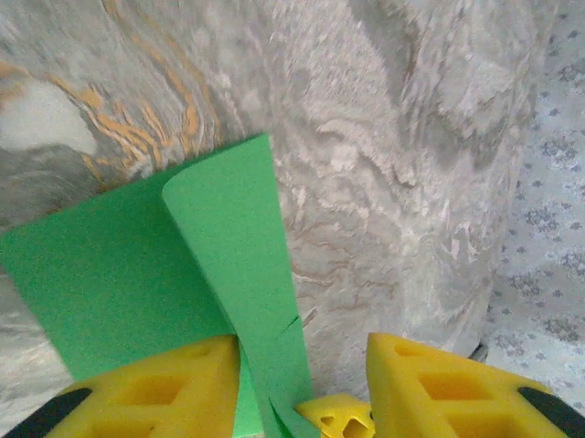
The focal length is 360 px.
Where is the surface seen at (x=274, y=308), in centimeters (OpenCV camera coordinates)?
(-1.1, 4.2, 16.9)

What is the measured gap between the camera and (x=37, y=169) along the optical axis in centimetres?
9.1

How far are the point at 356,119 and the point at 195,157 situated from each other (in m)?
0.099

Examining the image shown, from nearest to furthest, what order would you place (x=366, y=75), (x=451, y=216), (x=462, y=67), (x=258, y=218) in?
1. (x=258, y=218)
2. (x=366, y=75)
3. (x=462, y=67)
4. (x=451, y=216)

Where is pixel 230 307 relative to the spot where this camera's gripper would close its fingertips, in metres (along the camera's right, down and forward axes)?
(-0.028, 0.000, 0.051)

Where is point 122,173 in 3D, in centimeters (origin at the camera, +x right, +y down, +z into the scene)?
(-5.3, -1.4, 10.7)

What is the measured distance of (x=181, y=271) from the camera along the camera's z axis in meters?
0.125

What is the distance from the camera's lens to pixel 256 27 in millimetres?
131

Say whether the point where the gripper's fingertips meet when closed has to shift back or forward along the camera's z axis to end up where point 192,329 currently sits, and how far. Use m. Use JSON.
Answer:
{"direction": "forward", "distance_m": 0.040}

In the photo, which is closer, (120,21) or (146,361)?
(146,361)

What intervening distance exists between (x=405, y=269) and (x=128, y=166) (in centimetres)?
23.0

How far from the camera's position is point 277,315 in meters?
0.172

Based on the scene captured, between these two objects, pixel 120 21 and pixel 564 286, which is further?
pixel 564 286

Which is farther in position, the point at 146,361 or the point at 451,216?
the point at 451,216

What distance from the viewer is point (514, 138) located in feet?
1.479

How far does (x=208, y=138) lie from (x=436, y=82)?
0.631 ft

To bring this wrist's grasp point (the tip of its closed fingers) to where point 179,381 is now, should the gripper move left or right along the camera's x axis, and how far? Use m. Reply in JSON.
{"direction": "left", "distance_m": 0.025}

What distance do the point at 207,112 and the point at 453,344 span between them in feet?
1.484

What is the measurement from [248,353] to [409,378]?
0.104m

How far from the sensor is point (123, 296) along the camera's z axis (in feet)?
0.366

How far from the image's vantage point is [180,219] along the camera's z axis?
4.65 inches

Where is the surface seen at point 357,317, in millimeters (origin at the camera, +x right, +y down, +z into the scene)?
(41, 66, 242)

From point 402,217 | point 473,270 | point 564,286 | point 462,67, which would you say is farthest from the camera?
point 564,286

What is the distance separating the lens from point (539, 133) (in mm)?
578

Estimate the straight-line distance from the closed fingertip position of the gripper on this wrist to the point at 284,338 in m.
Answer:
0.092

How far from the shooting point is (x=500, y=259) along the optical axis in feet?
2.079

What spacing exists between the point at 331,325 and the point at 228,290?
98mm
